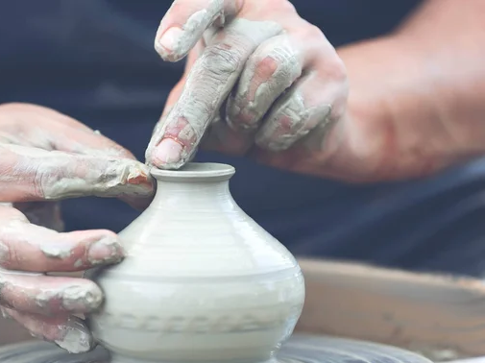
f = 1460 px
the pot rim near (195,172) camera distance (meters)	0.810
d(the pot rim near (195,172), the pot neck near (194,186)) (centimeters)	0.9
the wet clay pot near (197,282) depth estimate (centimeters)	77.9
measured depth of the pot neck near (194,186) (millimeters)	814
